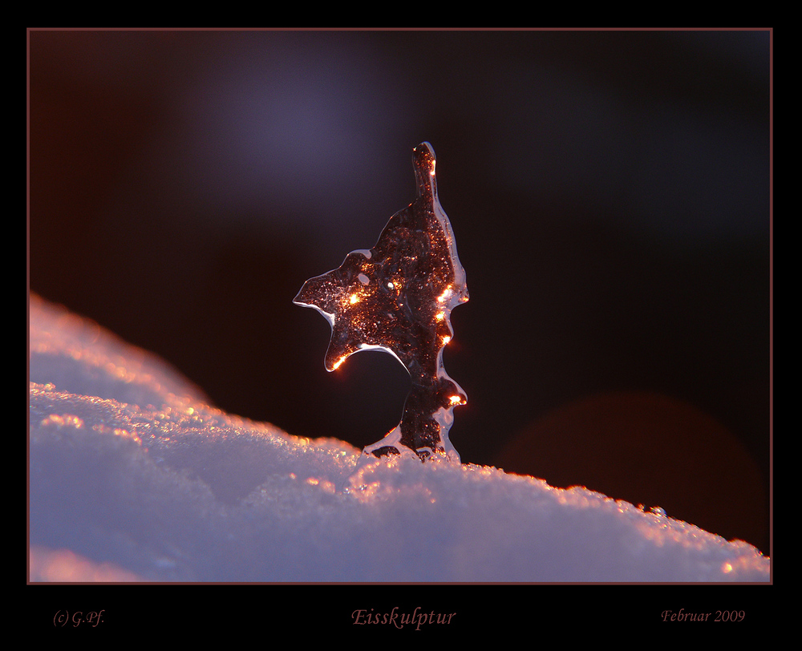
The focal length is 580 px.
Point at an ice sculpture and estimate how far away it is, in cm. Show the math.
Position in the image: (401, 313)
Opposite edges: (408, 450), (413, 150)
Size in the image = √((413 - 408)² + (450 - 150)²) = 300 px
Real size ≈ 4.7 cm
Depth = focal length · real size / size in the image = 580 · 4.7 / 300 = 9.1 cm
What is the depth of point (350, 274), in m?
0.09
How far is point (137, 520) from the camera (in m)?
0.07
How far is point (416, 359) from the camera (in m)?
0.09
